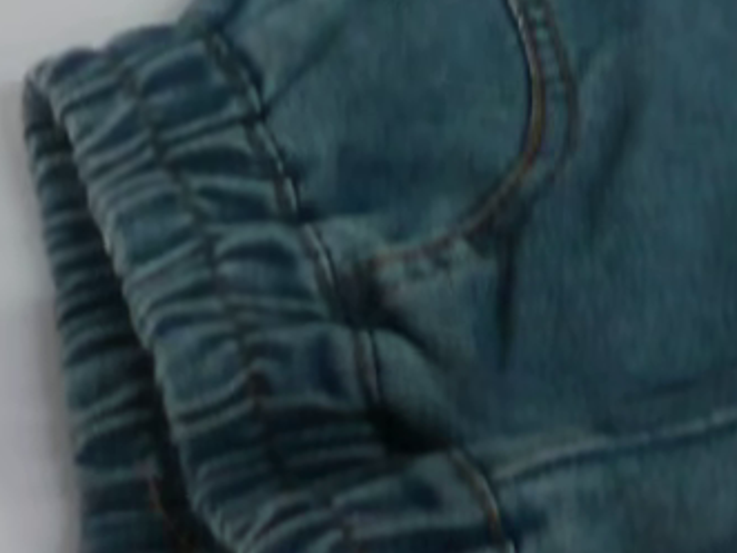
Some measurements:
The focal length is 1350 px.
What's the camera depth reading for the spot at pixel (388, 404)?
approximately 10.5 in

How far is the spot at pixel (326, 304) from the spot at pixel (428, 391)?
approximately 1.1 in

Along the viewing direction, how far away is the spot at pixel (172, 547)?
approximately 10.2 in

